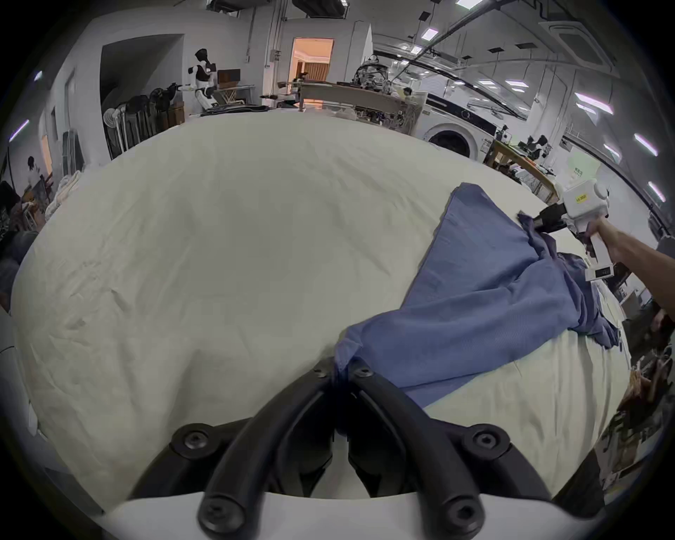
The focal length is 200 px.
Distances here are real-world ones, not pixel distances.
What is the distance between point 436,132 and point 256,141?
1.305 m

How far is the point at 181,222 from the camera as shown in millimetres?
163

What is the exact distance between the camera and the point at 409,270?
0.562 ft

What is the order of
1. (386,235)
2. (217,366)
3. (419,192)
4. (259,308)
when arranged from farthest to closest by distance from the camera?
1. (419,192)
2. (386,235)
3. (259,308)
4. (217,366)

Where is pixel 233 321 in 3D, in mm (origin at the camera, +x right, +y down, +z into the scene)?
(-68, 33, 117)

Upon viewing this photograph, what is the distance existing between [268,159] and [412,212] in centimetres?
22.9

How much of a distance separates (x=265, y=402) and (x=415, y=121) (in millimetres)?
1555

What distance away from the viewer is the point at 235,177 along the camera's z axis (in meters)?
0.224

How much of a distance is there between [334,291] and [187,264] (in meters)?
0.124

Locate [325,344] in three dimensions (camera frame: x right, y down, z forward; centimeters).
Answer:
(-0.8, 4.6, 11.9)

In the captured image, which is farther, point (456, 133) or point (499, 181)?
point (456, 133)

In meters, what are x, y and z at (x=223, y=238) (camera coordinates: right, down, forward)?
(-0.101, -0.029, 0.159)

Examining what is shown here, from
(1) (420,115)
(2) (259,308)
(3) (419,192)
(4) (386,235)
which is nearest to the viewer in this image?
(2) (259,308)

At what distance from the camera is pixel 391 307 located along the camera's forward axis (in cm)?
14.4

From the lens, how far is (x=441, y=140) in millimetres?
1104

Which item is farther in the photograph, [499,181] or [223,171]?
[499,181]

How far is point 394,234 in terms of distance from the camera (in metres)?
0.198

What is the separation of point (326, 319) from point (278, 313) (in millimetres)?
32

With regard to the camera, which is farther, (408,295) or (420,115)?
(420,115)

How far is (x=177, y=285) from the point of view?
123 millimetres

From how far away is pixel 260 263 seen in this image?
149 mm

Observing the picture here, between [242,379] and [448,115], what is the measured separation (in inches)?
62.01

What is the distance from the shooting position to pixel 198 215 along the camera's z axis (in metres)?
0.172
